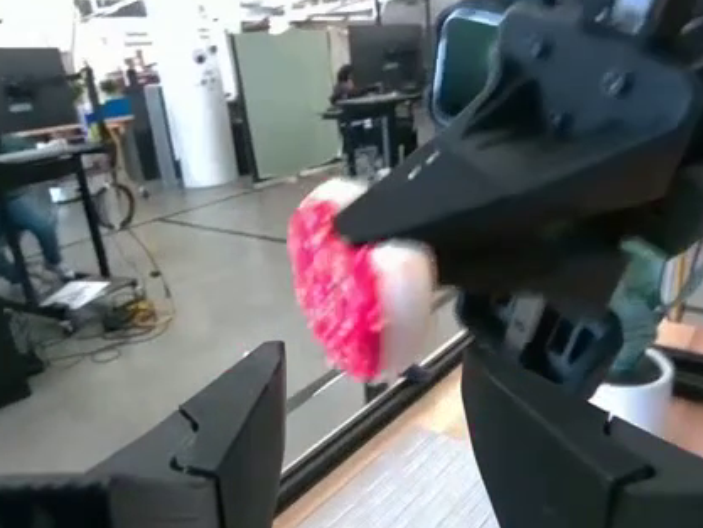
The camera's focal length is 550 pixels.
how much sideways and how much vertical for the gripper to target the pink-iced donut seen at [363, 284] Move the gripper 0.3 centimetres to the left and 1.2 centimetres up.
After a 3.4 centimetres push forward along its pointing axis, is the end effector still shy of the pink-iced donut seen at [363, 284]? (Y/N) N
